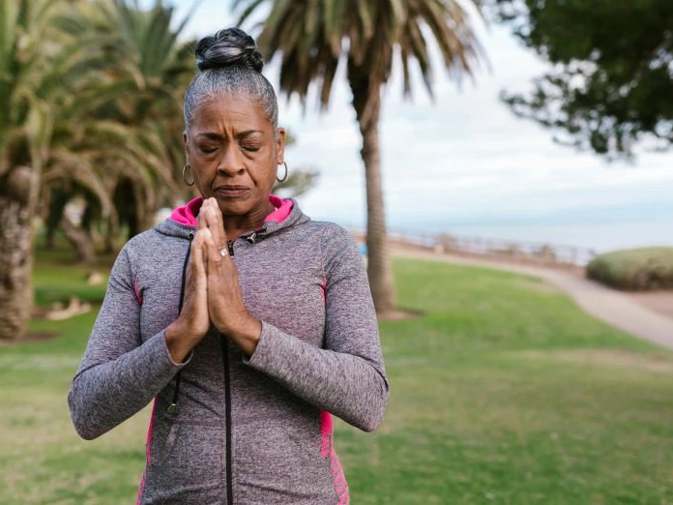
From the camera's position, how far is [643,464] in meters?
5.99

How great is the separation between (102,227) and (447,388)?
77.2ft

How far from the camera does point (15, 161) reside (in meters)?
14.2

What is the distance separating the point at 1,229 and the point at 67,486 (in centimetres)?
1065

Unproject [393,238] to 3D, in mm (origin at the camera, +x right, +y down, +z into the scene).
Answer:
(3771, -935, 44242)

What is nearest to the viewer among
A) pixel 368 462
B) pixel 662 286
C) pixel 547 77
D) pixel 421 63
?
pixel 368 462

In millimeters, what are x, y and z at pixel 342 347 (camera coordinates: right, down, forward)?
(15, 226, 1577)

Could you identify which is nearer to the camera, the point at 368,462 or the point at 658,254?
the point at 368,462

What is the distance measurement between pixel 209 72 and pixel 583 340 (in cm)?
1729

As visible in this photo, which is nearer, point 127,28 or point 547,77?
point 547,77

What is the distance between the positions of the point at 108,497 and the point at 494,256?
3353 centimetres

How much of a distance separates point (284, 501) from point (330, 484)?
0.13m

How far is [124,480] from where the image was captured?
518cm

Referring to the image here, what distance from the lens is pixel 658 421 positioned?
7.86 metres

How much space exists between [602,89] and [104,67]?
12.1 m

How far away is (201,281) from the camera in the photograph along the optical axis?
1399 millimetres

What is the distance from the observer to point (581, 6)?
22.5 ft

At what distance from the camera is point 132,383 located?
146 centimetres

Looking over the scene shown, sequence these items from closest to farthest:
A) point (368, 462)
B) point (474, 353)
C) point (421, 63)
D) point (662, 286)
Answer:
point (368, 462), point (474, 353), point (421, 63), point (662, 286)

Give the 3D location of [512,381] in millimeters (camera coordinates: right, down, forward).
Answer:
(2773, 2028, 10424)

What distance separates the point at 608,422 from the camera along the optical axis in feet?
25.3

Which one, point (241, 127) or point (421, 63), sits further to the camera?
point (421, 63)

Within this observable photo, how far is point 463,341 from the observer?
16899 mm
